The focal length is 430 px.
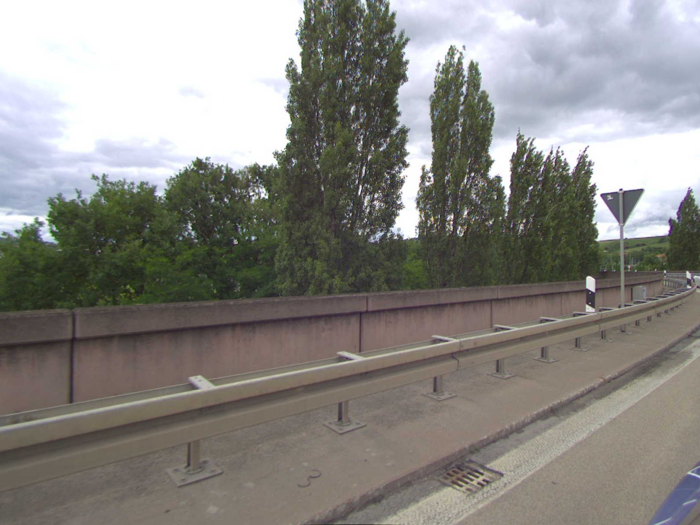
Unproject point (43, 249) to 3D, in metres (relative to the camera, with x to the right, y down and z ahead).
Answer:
(-14.31, -0.58, 20.35)

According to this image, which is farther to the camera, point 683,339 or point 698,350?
point 683,339

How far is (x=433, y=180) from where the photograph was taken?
90.3ft

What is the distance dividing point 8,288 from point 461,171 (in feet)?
77.7

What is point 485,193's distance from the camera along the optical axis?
28.1m

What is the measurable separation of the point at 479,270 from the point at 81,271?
840 inches

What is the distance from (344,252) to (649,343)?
1212 centimetres

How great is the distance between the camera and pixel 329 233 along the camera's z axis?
19.7 metres

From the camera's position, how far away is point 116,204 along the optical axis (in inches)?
882

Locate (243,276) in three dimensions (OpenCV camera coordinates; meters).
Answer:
(-5.48, 0.68, 22.39)

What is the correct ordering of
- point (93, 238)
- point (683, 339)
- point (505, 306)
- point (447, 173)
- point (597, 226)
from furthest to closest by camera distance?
1. point (597, 226)
2. point (447, 173)
3. point (93, 238)
4. point (683, 339)
5. point (505, 306)

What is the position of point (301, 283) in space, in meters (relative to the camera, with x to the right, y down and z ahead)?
(-2.11, 0.88, 19.03)

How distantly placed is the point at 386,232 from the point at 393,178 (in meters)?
2.52

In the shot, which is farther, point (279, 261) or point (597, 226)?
point (597, 226)

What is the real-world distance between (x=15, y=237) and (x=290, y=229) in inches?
555

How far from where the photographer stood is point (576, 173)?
54.4 m

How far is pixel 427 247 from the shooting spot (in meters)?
28.1

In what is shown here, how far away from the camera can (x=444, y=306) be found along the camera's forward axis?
6376mm

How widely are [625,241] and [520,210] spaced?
2802 cm

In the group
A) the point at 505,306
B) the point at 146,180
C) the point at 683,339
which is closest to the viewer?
the point at 505,306

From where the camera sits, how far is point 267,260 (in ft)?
87.0

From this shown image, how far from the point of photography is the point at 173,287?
19268 millimetres

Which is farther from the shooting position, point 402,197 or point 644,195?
point 402,197
